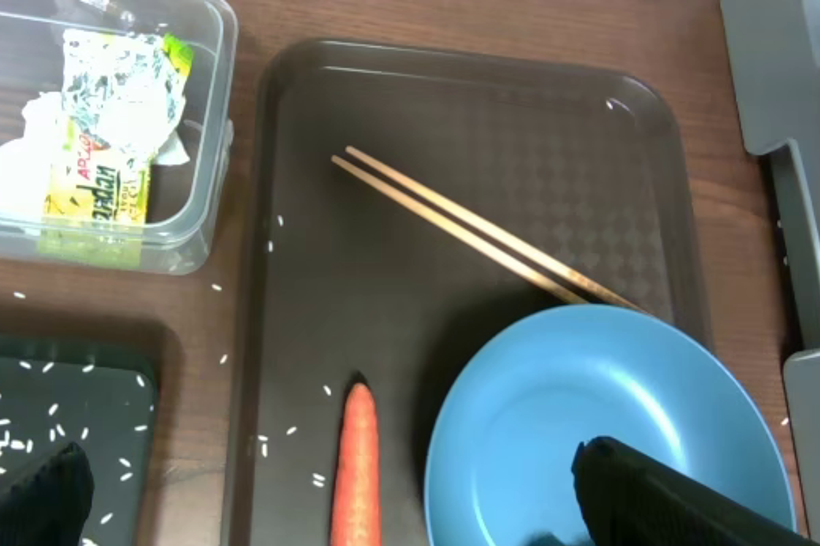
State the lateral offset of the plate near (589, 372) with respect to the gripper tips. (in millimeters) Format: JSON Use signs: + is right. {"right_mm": 157}
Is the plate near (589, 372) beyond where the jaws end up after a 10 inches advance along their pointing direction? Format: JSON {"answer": false}
